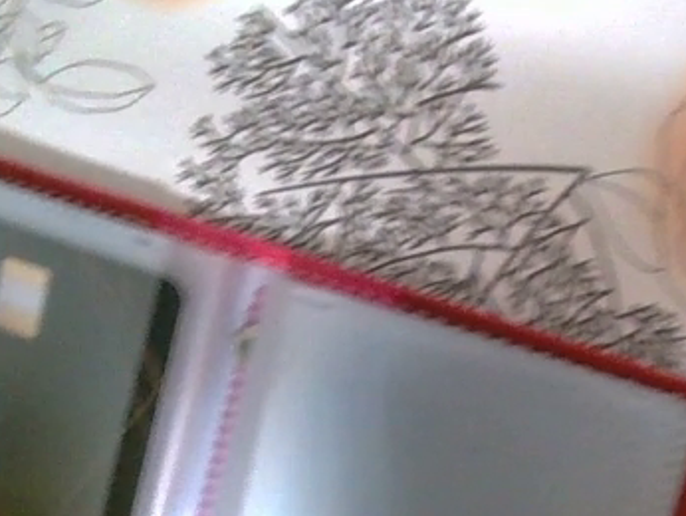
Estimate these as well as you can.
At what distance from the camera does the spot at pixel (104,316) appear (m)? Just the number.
0.132
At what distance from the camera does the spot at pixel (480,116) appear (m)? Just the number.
0.112
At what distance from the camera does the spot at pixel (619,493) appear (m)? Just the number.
0.100
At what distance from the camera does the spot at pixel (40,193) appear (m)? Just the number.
0.141
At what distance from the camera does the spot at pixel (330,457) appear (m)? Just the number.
0.117
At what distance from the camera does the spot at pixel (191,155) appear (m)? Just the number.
0.130
